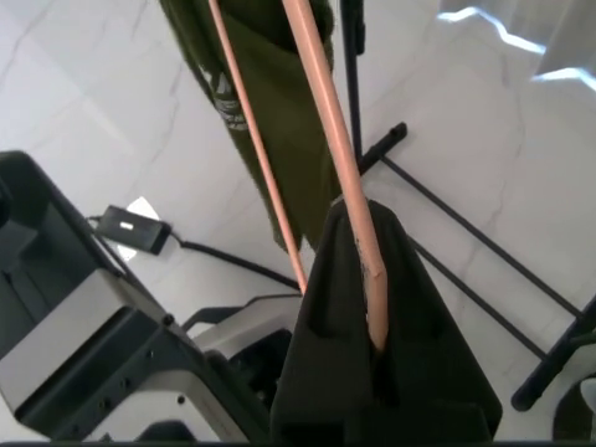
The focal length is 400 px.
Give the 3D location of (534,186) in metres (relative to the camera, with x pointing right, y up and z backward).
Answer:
(0.690, 0.107, -1.127)

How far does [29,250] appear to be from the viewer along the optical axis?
44.1cm

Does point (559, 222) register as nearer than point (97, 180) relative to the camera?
Yes

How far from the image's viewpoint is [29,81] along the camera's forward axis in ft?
5.356

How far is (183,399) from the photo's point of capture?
36.5 cm

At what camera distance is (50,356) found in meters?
0.392

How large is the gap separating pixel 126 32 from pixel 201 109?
1.836ft

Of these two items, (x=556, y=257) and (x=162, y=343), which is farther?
(x=556, y=257)

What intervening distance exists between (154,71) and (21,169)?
1.206 metres

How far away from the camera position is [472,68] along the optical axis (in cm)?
132.2

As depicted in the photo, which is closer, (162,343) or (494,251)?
(162,343)

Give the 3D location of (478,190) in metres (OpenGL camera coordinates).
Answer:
(0.532, 0.097, -1.153)

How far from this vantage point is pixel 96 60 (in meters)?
1.617

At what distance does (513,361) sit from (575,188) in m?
0.541

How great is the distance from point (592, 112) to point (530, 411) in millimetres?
915

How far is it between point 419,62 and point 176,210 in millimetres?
956

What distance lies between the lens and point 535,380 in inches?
35.82

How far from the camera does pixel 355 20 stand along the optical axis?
74.3 cm

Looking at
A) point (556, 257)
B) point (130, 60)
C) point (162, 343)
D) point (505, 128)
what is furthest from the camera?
point (130, 60)

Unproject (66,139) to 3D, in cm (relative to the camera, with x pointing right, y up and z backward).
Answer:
(-82.4, 29.9, -147.6)

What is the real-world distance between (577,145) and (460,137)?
0.347 metres

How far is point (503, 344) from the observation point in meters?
0.979

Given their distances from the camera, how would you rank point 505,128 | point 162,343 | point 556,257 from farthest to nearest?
point 505,128 > point 556,257 > point 162,343
